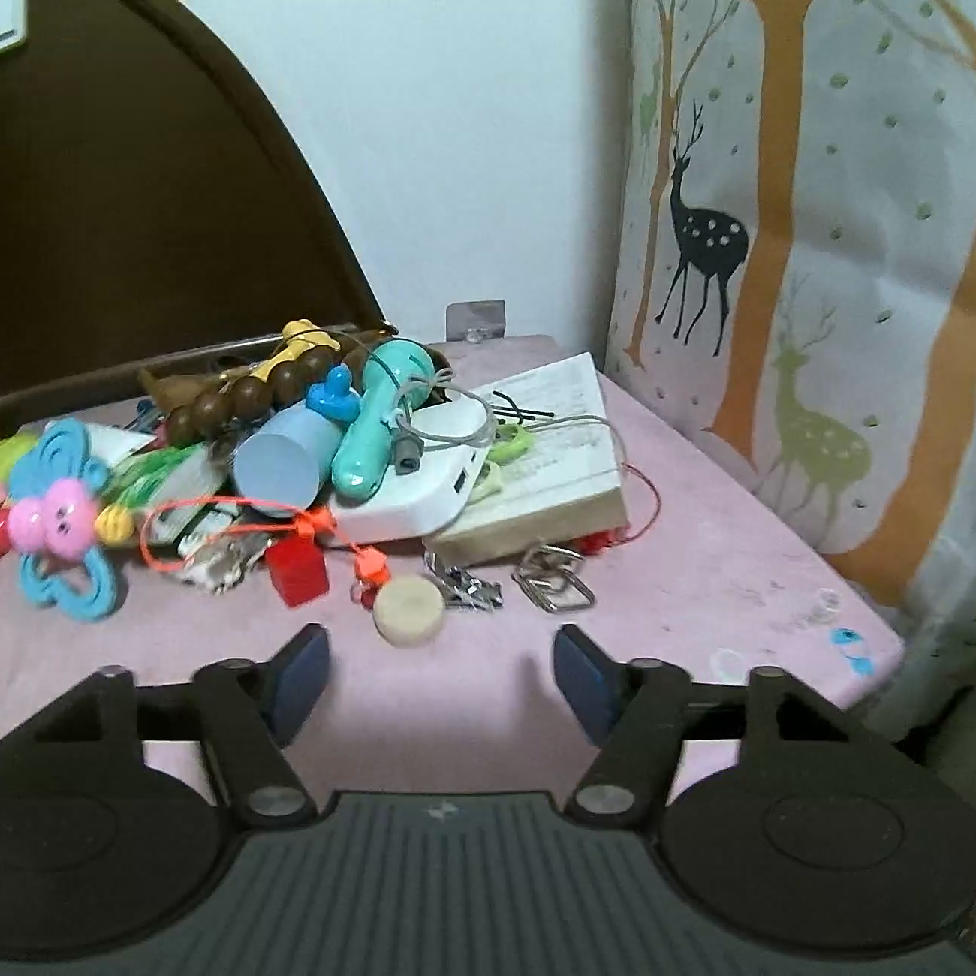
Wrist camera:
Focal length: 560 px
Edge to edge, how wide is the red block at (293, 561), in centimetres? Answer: 2.3 cm
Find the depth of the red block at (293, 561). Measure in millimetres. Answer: Close to 215 mm.
